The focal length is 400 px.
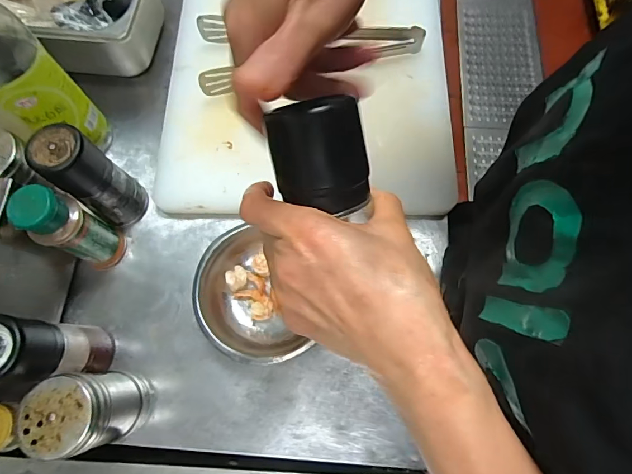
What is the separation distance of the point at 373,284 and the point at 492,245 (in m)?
0.132

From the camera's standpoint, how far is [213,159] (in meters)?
0.473

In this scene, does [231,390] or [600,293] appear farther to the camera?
[231,390]

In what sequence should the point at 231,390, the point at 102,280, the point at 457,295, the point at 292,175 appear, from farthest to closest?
1. the point at 102,280
2. the point at 231,390
3. the point at 457,295
4. the point at 292,175

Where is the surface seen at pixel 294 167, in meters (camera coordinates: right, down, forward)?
(-0.011, -0.035, 0.205)

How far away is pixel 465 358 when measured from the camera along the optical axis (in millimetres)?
179

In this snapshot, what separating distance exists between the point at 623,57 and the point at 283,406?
0.378 m

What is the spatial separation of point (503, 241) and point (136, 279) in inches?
14.92

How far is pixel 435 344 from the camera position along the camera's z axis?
17.7 cm

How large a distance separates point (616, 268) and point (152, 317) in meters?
0.407

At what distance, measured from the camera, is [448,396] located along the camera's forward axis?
175 mm

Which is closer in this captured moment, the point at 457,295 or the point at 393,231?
the point at 393,231

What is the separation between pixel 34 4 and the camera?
1.672 feet

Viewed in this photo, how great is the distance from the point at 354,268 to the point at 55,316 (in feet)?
1.253

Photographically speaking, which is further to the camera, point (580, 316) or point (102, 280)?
point (102, 280)

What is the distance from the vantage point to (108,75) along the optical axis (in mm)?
528

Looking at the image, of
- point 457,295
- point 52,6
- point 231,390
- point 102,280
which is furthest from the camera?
point 52,6

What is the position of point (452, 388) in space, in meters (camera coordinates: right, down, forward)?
(0.060, 0.066, 0.175)

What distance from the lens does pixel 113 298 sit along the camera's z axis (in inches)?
17.44

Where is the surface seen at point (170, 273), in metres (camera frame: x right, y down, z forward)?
(-0.163, 0.041, 0.446)

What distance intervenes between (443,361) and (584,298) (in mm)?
66

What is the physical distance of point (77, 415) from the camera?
0.307 metres

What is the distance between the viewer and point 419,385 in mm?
179
